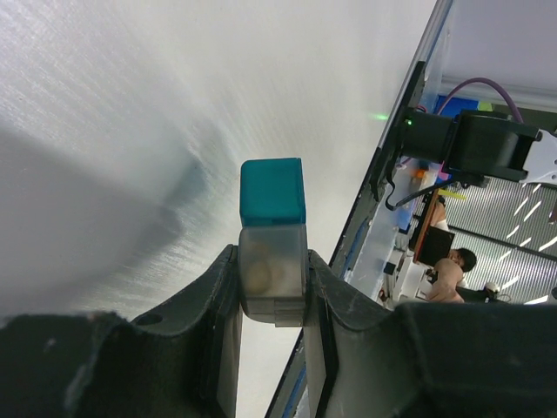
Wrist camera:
The Euclidean distance from the teal-blue plastic cube at (272,192) to the grey plastic cube at (272,283) measures 3.3 cm.
The depth offset of pixel (403,137) relative to the white tabletop at (130,78) is 35.1 cm.
Looking at pixel (341,326) and the grey plastic cube at (272,283), the one further back is the grey plastic cube at (272,283).
Going straight from the white tabletop at (130,78) to pixel (403,137) covers 41.2 cm.
The camera's distance to the teal-blue plastic cube at (272,192) comes out to 12.1 cm.
The depth gap between pixel (190,232) and the farther pixel (421,237) is 263.7 cm.
The z-distance from the camera to pixel (336,14) is 20.6 cm.
Pixel (361,325) and pixel (190,232) are 9.8 cm apart.
